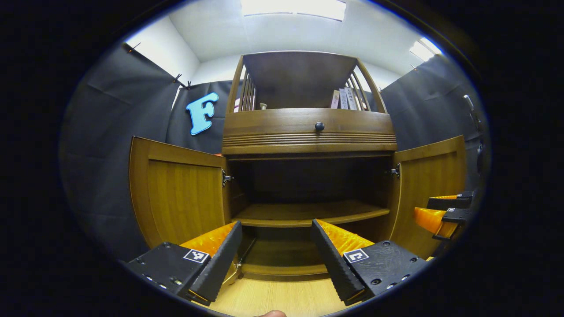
distance camera the shoe cabinet @ (308, 176) Answer: Approximately 68.7cm.
Is the spot at (219, 69) nearer than 200cm to the camera or not? Answer: Yes.
Between the spot at (374, 187) and the spot at (384, 177), which is further from where the shot was taken? Answer: The spot at (374, 187).
Which is at a greater distance from the camera, the spot at (324, 148) or the spot at (222, 248)? Answer: The spot at (324, 148).
